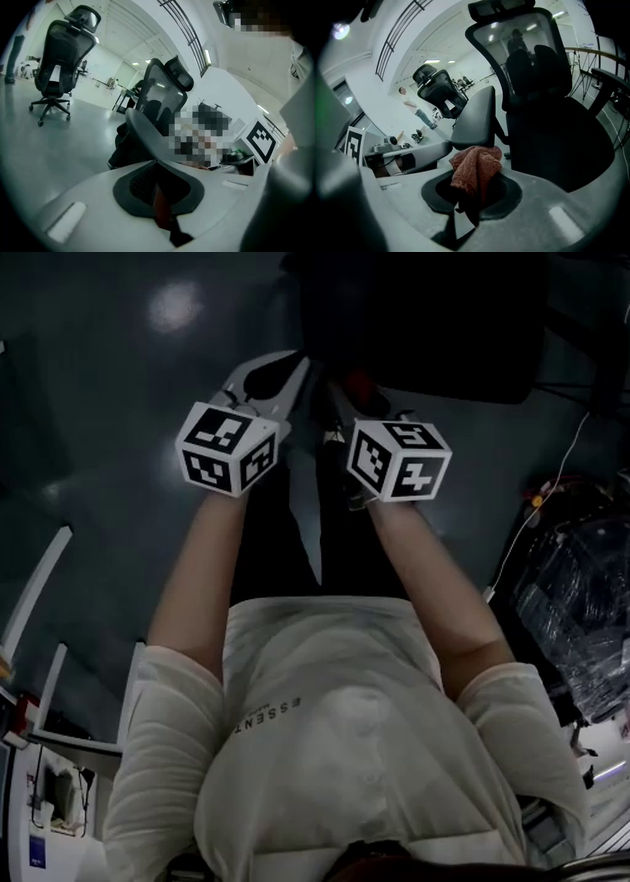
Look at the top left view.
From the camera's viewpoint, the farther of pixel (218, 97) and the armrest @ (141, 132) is pixel (218, 97).
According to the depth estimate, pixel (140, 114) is 9.9 in from the camera.
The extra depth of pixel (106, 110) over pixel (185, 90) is 33.4 in.
